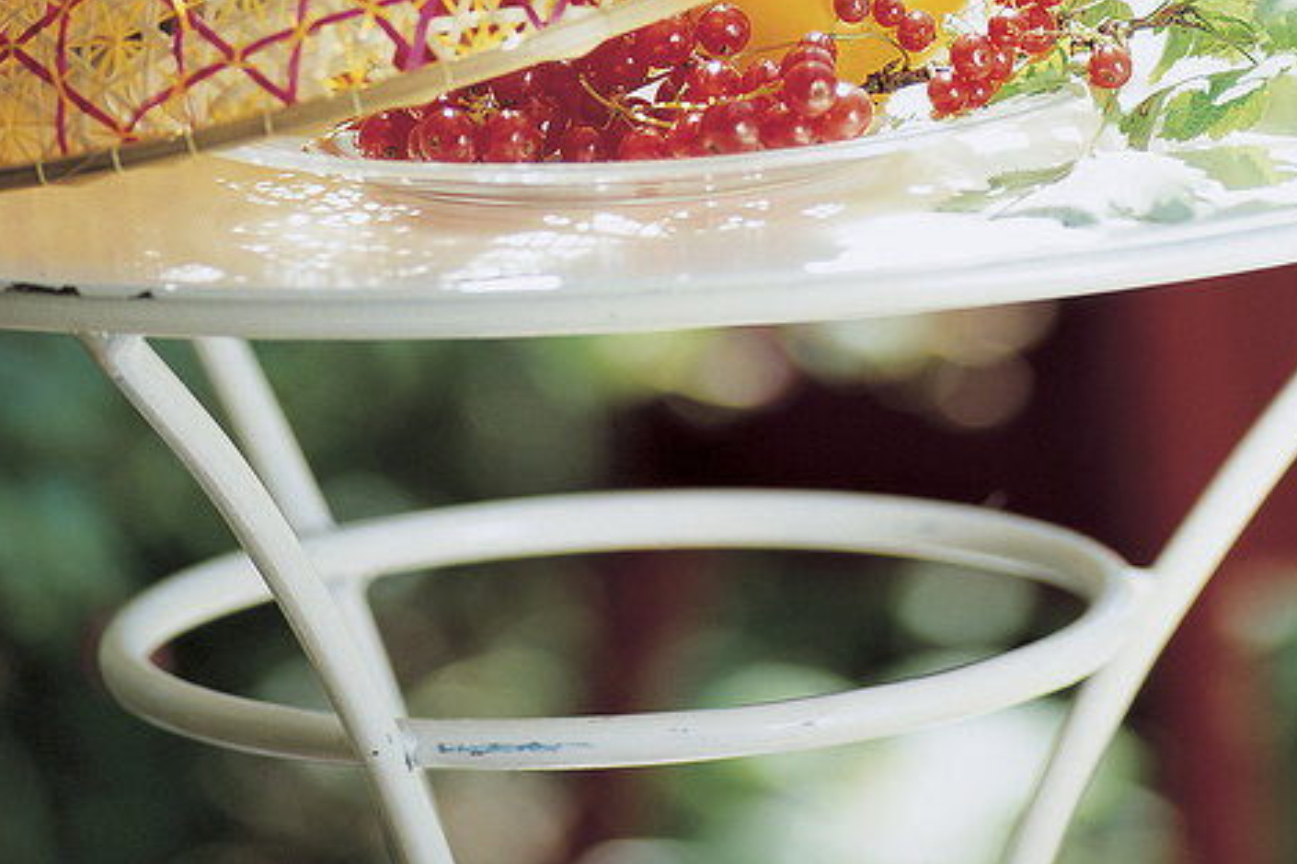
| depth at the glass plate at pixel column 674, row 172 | 119.3 centimeters |
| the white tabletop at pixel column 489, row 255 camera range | 115.1 centimeters |
